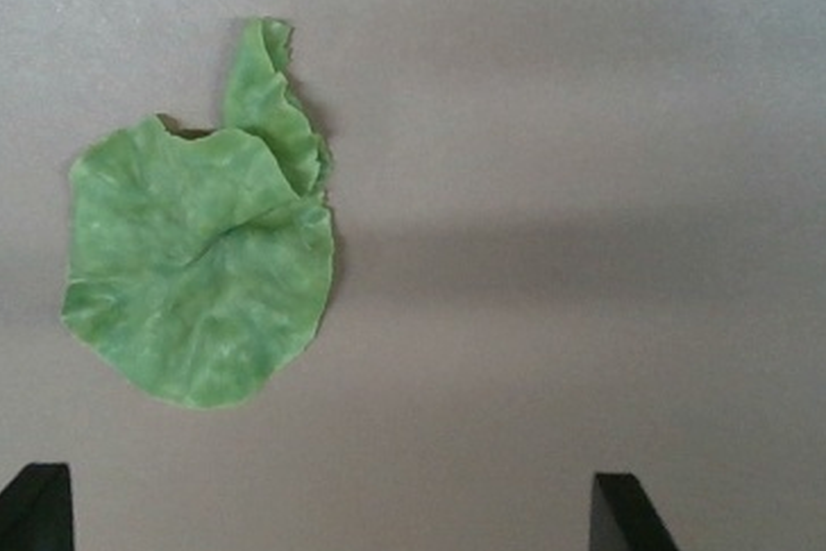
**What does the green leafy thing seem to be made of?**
soft plastic or rubber

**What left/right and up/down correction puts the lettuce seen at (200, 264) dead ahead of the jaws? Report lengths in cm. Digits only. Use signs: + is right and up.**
[-6.2, 1.6]

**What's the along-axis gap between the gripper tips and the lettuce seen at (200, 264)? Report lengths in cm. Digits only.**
17.5

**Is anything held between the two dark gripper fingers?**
no, nothing

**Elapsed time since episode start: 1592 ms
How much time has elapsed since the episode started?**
1592 ms

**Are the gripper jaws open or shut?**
The gripper jaws are open.

